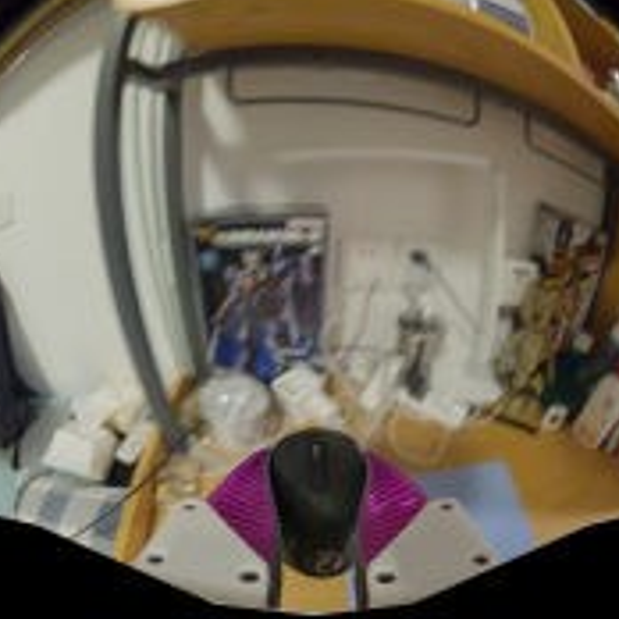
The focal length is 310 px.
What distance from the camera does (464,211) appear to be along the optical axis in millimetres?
476

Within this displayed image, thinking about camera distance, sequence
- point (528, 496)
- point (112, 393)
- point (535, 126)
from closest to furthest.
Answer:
point (528, 496) → point (535, 126) → point (112, 393)

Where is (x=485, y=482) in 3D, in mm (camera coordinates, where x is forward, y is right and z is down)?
(353, 263, 251)

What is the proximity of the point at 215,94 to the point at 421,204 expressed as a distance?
14.97 inches

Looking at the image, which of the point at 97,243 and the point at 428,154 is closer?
the point at 428,154

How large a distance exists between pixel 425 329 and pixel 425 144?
0.308 meters

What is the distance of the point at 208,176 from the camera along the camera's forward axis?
1.469ft

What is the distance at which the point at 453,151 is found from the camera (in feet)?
1.393

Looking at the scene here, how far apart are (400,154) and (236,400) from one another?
0.400 m

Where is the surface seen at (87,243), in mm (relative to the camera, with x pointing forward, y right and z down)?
(482, -433, -138)

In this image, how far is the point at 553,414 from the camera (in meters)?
0.418

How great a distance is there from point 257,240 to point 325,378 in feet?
0.851

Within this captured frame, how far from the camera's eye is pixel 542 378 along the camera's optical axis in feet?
1.529

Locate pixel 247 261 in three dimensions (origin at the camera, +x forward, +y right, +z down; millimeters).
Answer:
(431, -88, -69)

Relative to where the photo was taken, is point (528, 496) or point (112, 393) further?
point (112, 393)

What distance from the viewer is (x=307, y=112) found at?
40.2cm

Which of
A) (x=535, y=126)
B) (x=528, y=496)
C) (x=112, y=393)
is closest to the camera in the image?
(x=528, y=496)

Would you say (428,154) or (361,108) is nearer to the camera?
(428,154)

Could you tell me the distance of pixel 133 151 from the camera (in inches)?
15.43

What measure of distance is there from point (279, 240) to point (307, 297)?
0.312 feet

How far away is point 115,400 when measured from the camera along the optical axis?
54.2 centimetres

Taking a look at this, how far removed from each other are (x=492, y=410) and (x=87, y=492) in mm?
747

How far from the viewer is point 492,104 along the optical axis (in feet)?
1.220
